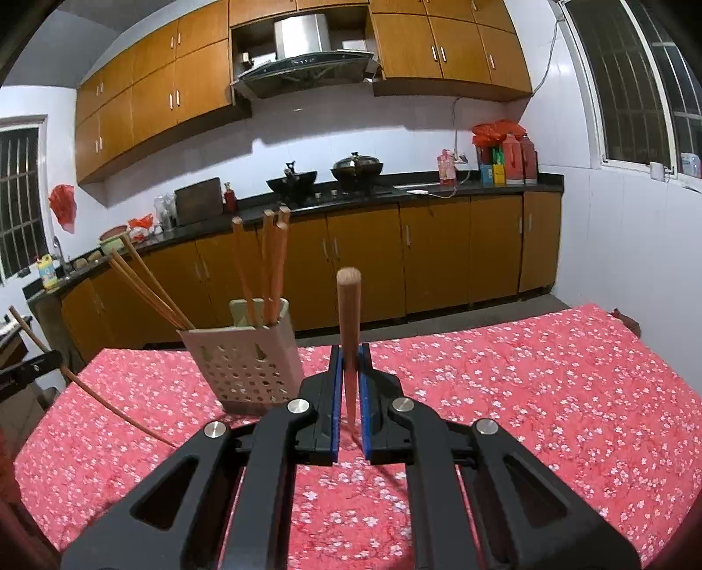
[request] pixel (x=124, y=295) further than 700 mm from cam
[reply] Yes
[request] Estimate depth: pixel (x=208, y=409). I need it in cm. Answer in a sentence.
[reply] The range from the camera to pixel (x=208, y=409) is 32.8 cm.
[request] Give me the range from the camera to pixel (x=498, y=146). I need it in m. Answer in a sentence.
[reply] The camera sees pixel (x=498, y=146) at a depth of 1.530 m.
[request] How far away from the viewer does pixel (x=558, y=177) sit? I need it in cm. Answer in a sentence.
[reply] Relative to the camera, pixel (x=558, y=177) sits at a depth of 129.8 cm.
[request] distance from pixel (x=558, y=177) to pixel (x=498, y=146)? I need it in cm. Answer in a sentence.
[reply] The distance from pixel (x=558, y=177) to pixel (x=498, y=146) is 48.7 cm.
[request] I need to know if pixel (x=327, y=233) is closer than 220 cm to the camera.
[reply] Yes
